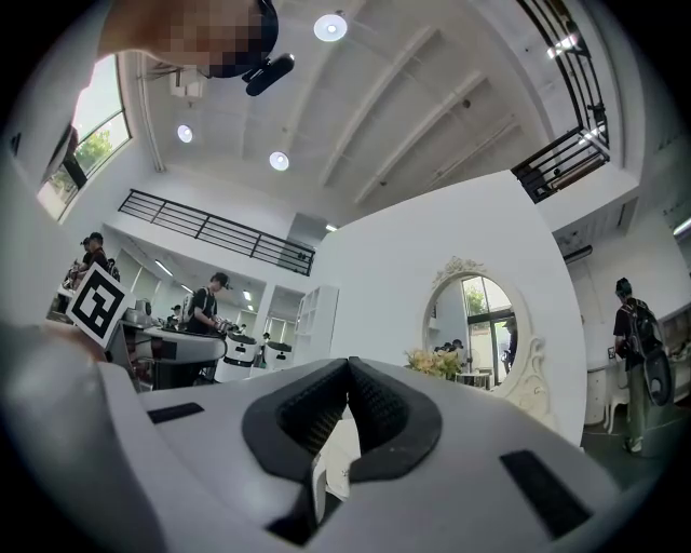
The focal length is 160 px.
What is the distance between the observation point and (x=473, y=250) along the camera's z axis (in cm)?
71.5

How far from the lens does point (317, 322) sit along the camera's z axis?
183.5cm

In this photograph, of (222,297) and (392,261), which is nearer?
(392,261)

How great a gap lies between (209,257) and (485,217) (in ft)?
15.454

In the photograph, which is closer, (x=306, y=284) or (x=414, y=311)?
(x=414, y=311)

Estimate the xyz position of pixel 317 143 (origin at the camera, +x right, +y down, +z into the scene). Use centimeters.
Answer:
(-80.2, -376.7, 379.6)

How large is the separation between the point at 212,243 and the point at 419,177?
604.2 centimetres

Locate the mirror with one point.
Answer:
(482, 328)

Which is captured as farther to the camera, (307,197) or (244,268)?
(307,197)

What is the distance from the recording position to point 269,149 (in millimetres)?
3845

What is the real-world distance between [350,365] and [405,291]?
1.078 metres

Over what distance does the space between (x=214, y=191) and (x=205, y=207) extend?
681mm

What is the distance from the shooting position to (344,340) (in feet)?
5.188

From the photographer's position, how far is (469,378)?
1.820 ft

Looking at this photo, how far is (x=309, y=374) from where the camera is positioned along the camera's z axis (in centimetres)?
8.2

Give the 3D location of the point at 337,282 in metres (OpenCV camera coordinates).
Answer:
(-0.127, 0.076, 2.269)

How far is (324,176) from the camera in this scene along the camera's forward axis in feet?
15.650

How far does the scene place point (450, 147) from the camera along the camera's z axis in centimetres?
325.3
